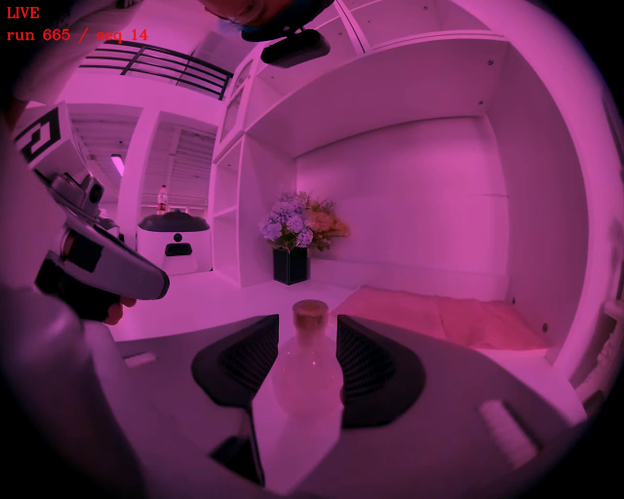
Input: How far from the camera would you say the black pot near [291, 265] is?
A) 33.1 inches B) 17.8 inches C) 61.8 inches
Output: B) 17.8 inches
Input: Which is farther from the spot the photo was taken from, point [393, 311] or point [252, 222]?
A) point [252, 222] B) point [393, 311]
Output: A) point [252, 222]
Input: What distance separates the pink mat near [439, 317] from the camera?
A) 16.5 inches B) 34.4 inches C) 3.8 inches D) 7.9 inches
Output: D) 7.9 inches
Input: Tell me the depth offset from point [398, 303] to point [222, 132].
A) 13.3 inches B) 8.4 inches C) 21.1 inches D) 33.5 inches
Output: B) 8.4 inches
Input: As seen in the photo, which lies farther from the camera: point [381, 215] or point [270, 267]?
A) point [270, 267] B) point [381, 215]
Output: A) point [270, 267]
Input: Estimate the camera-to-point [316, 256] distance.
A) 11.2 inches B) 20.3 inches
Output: B) 20.3 inches
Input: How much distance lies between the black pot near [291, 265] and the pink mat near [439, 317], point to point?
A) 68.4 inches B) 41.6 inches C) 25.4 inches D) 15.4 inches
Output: D) 15.4 inches
